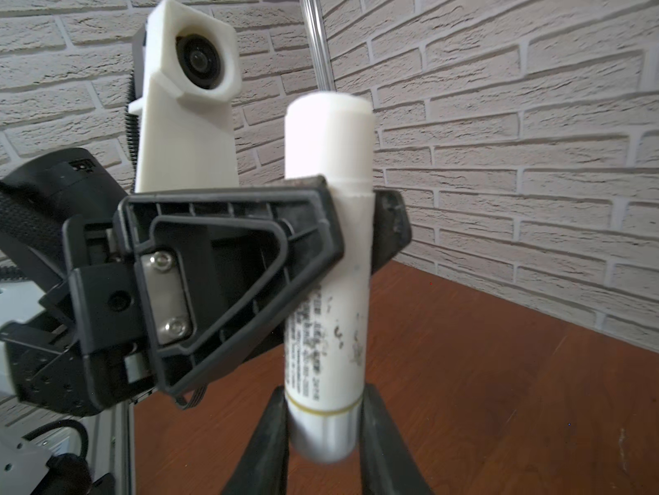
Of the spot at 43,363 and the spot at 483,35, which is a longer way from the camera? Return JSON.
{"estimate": "spot at 483,35"}
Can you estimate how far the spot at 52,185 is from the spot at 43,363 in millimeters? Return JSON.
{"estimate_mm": 104}
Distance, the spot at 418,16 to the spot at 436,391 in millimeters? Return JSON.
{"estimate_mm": 634}
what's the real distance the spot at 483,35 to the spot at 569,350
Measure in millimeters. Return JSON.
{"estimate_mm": 505}
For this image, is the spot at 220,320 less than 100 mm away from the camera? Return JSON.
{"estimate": true}
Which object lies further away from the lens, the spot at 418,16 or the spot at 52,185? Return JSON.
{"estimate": "spot at 418,16"}
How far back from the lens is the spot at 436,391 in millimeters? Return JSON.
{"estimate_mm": 457}
